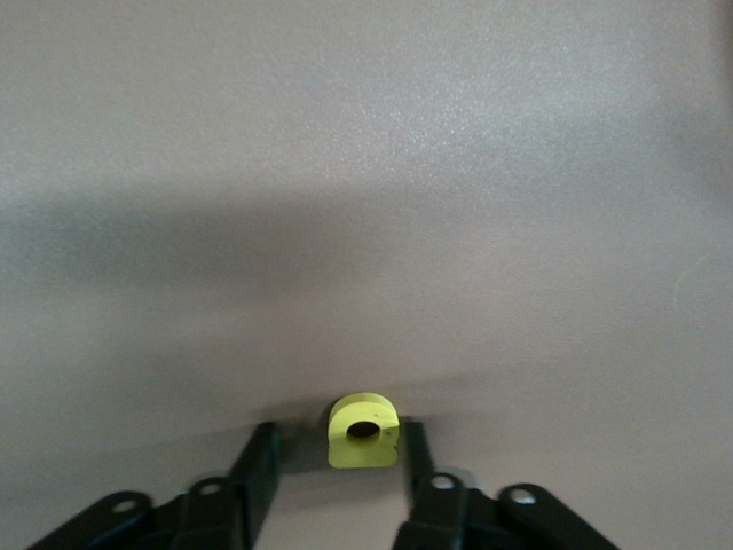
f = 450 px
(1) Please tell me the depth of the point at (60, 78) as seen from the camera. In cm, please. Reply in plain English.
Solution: Estimated at 12.3 centimeters.
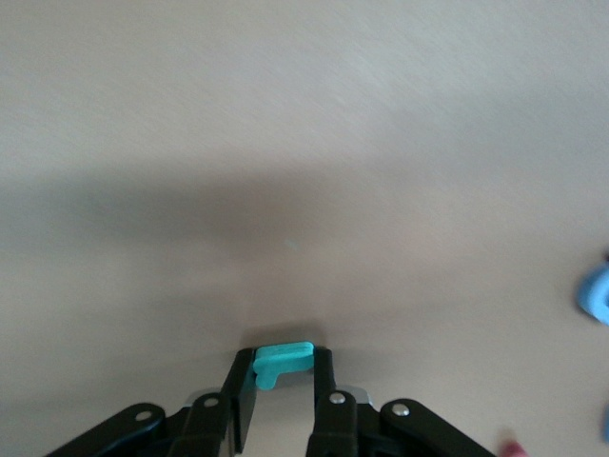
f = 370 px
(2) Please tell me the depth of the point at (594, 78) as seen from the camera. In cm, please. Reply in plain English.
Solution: Estimated at 13.6 centimeters.
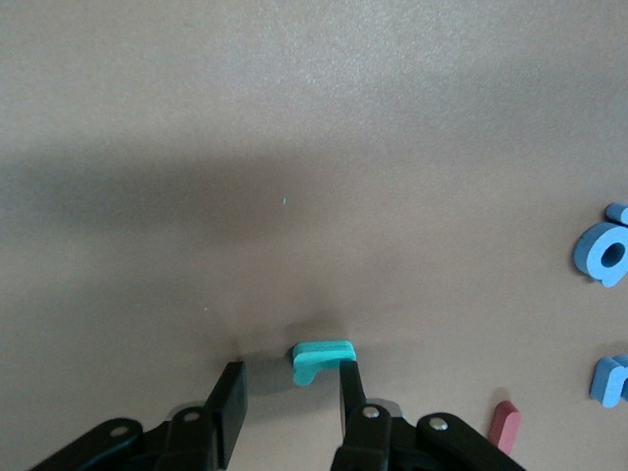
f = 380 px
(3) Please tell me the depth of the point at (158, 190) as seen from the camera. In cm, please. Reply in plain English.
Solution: Estimated at 13.2 centimeters.
